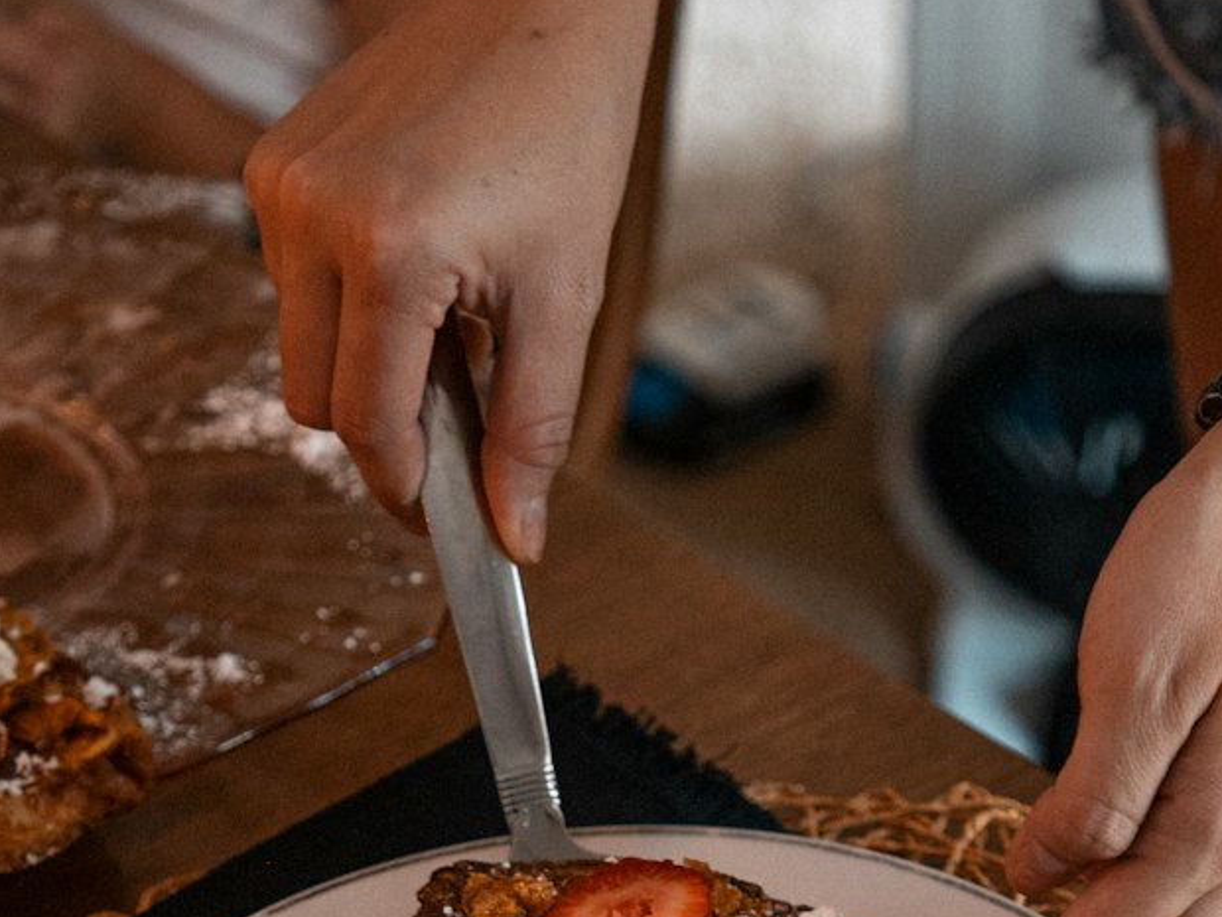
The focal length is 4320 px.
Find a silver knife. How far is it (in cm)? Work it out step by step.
Position in the image: (489, 610)
Edge pixels: (448, 308), (543, 858)
Apparent size = √((543 − 448)² + (858 − 308)²) = 558 px
Physical size ≈ 13.2 cm
Distance = focal length × physical size ÷ apparent size = 4320 × 13.2 ÷ 558 = 102.2 cm
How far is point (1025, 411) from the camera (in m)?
1.986
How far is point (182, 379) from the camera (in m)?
1.243
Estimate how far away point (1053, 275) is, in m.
1.989
